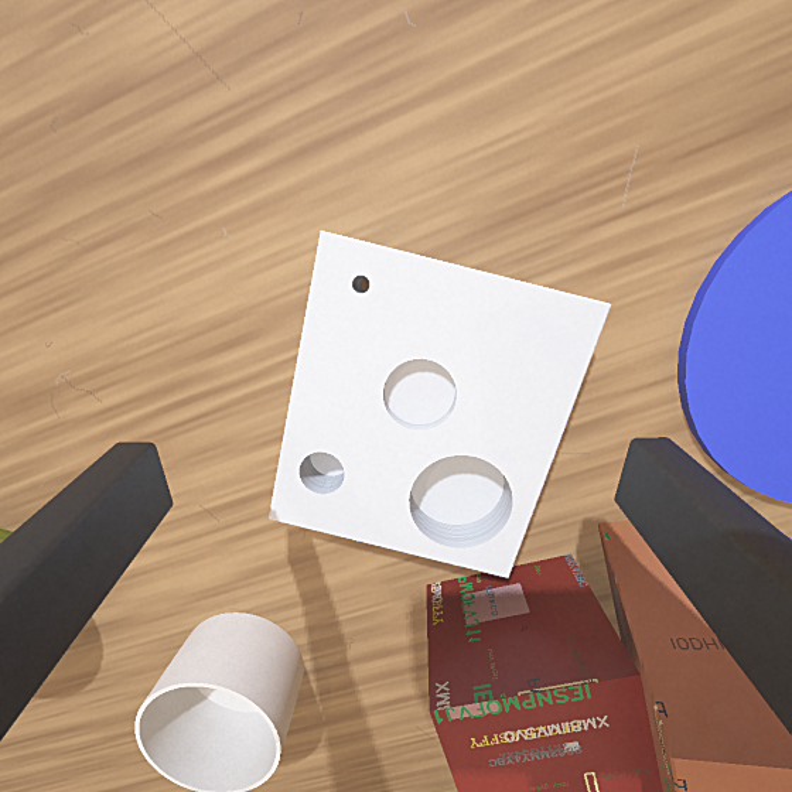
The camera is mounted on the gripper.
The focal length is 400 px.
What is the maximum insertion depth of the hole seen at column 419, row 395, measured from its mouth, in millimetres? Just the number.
5
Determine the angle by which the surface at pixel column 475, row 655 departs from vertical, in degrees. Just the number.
0
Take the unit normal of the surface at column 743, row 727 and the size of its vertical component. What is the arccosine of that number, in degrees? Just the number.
90
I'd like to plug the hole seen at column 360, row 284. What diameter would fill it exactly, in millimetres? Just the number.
5
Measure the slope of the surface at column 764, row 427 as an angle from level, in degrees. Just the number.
0
